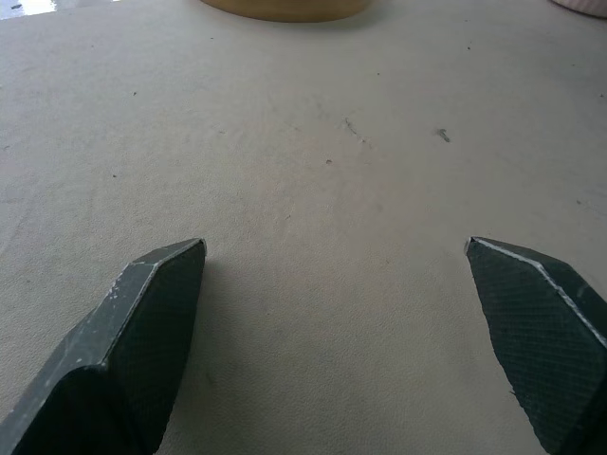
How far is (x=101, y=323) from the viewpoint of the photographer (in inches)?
2.41

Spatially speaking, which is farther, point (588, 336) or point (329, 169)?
point (329, 169)

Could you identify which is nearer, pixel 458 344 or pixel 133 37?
pixel 458 344

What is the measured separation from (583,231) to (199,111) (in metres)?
0.144

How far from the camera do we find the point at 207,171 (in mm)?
124

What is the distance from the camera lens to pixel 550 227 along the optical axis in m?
0.125

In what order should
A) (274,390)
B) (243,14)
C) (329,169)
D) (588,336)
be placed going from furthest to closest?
(243,14) > (329,169) > (274,390) > (588,336)

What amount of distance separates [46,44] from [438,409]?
7.99 inches

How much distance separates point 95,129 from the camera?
130 mm

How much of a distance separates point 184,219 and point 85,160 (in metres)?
0.042

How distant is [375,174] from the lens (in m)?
0.132

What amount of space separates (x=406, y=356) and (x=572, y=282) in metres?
0.040

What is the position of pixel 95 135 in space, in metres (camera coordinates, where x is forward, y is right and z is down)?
(0.128, -0.072, -0.033)

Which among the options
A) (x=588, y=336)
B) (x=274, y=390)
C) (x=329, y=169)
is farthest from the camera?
(x=329, y=169)

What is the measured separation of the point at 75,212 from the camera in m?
0.107

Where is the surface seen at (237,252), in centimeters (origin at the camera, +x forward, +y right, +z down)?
(10.6, -1.9, 0.7)

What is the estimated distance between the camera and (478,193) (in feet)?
0.433

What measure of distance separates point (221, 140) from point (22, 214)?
64 millimetres

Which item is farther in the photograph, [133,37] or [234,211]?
[133,37]

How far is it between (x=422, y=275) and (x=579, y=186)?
3.39 inches

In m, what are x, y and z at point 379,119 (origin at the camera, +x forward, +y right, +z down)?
(0.153, 0.031, -0.045)

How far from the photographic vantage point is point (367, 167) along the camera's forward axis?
0.439 ft

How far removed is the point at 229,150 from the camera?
0.131m
